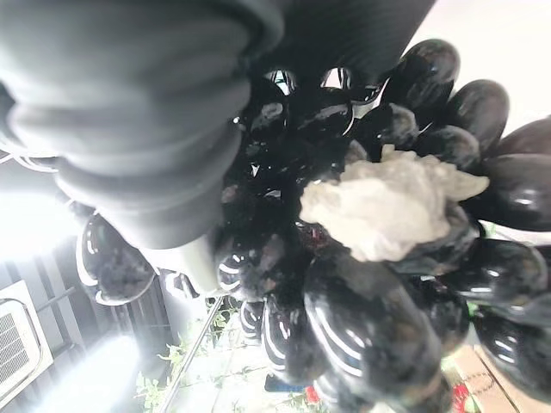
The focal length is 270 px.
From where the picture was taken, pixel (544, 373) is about 62 millimetres away.
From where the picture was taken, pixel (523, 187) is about 63 millimetres away.
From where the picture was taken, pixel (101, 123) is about 43 millimetres away.
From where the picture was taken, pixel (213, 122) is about 49 millimetres away.
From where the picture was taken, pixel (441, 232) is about 59 millimetres away.
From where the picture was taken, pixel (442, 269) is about 64 millimetres away.
